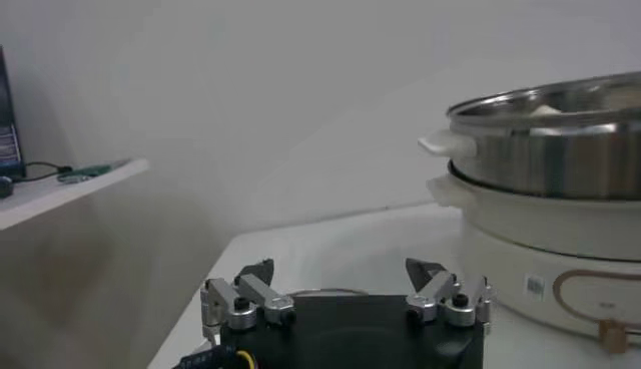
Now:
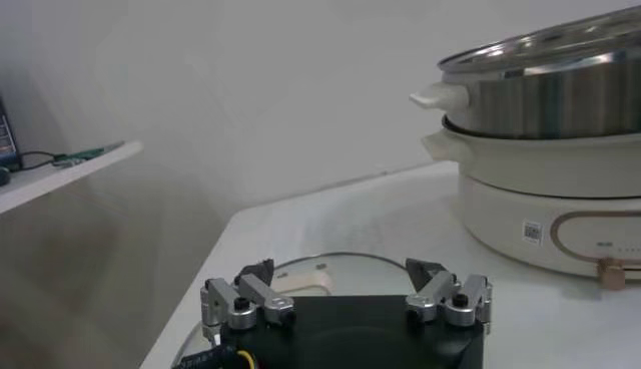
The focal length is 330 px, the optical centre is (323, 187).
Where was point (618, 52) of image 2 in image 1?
[620, 124]
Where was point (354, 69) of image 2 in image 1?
[362, 105]
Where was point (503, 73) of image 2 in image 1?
[509, 130]
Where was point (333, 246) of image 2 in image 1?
[331, 281]
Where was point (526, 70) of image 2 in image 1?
[532, 130]
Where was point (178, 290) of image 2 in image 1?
[169, 311]
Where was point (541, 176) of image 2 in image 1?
[544, 232]
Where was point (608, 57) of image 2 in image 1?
[611, 127]
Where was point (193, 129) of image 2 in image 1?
[200, 152]
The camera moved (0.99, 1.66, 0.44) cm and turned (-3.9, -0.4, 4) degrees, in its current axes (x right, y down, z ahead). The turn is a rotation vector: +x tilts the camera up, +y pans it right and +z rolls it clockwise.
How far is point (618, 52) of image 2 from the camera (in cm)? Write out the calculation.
Match in image 1: (620, 124)
Lens distortion: small
With the camera's turn undone = (620, 124) rotated by (3.9, 0.4, -4) degrees = (623, 79)
Shift in y = 79 − 52 = 27 px
Pixels from centre = 79 − 187 = -108 px
Depth = (focal length × move down − pixels from centre × move ahead) / shift = (330 × 1.66 − (-108) × 0.44) / 27 = (547.8 − (-47.52)) / 27 = 595.32 / 27 = 22.0 cm
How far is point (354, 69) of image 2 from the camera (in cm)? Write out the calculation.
Match in image 1: (362, 105)
Lens distortion: small
With the camera's turn undone = (362, 105) rotated by (3.9, 0.4, -4) degrees = (358, 78)
Shift in y = 78 − 69 = 9 px, too small to triangulate
Depth by eye ≈ 64.9 cm
